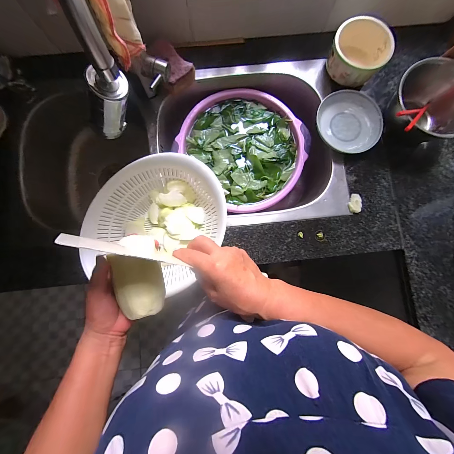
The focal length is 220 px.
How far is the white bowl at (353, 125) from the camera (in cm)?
50.9
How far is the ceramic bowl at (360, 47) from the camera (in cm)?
49.6
